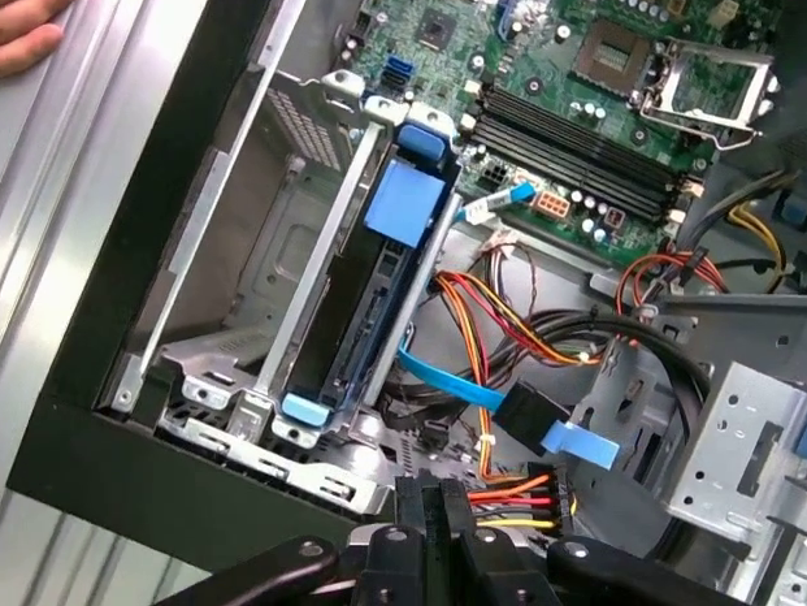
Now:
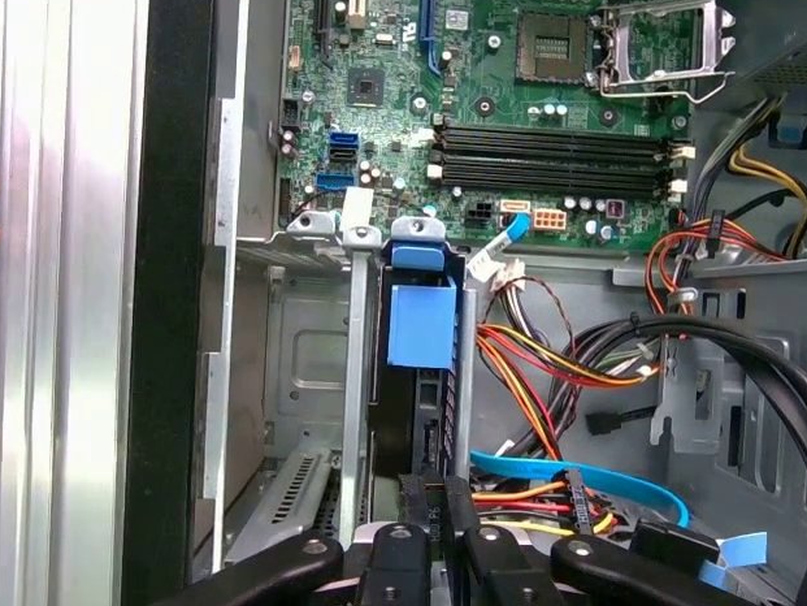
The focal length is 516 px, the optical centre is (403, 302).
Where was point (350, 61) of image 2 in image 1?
[430, 1]
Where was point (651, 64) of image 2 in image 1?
[694, 104]
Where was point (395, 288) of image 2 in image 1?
[394, 162]
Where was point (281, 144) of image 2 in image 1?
[343, 50]
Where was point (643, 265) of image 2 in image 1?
[621, 277]
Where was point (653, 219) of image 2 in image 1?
[645, 241]
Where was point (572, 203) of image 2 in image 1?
[578, 198]
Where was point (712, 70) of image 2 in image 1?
[744, 125]
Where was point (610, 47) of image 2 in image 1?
[663, 74]
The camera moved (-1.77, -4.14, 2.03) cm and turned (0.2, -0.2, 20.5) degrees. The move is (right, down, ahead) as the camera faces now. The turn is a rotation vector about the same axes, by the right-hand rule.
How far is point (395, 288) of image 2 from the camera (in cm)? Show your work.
Match in image 1: (394, 162)
Lens distortion: small
With the camera's turn undone = (394, 162) rotated by (-0.2, 0.2, -20.5) degrees = (348, 176)
Disparity in y = 176 - 288 = -112 px
Pixels from centre = 176 - 302 = -126 px
Depth = (focal length · move down - pixels from centre · move ahead) / disparity = (516 · (-4.14) - (-126) · 2.03) / (-112) = (-2136.24 - (-255.78)) / (-112) = -1880.46 / (-112) = 16.8 cm
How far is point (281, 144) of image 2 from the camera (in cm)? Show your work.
Match in image 1: (343, 50)
Lens distortion: small
With the camera's turn undone = (343, 50) rotated by (-0.2, 0.2, -20.5) degrees = (261, 89)
Disparity in y = 89 - 144 = -55 px
Pixels from centre = 89 - 302 = -213 px
Depth = (focal length · move down - pixels from centre · move ahead) / disparity = (516 · (-4.14) - (-213) · 2.03) / (-55) = (-2136.24 - (-432.39)) / (-55) = -1703.85 / (-55) = 31.0 cm
